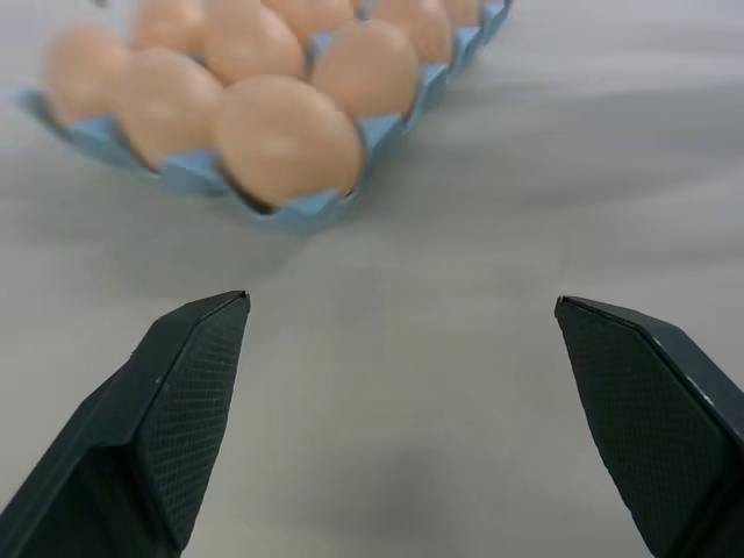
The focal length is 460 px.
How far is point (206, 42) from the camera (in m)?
0.180
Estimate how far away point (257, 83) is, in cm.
15.5
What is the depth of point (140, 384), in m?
0.062
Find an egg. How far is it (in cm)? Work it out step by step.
Position in the image: (287, 145)
Edges: (219, 150), (354, 126)
Span in the image = sqrt((354 - 219)^2 + (150 - 126)^2) = 137 px
Physical span ≈ 4.8 cm
Distance from the camera = focal length * physical span / span in the image = 460 * 4.8 / 137 = 16.1 cm
